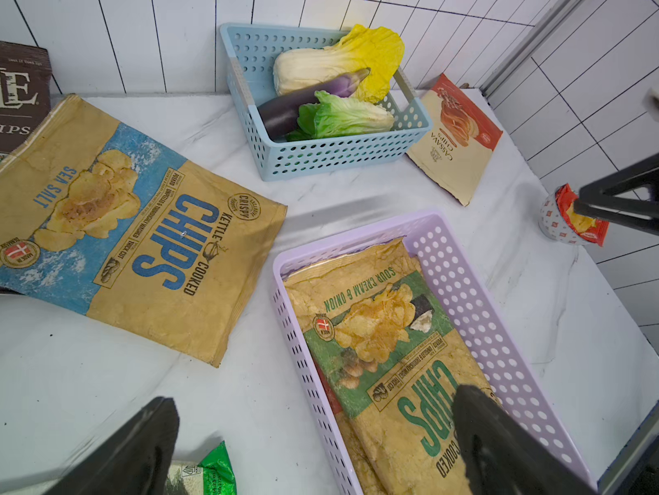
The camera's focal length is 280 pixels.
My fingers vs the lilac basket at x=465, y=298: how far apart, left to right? Approximately 0.219 m to the right.
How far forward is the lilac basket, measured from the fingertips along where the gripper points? Approximately 0.237 m.
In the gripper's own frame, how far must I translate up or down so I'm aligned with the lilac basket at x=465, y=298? It's 0.131 m down.
